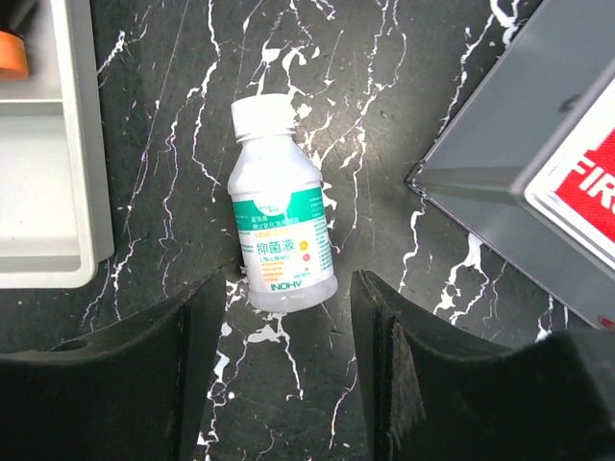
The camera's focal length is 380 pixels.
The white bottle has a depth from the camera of 17cm.
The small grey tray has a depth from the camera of 21cm.
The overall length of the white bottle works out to 10cm.
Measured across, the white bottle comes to 4cm.
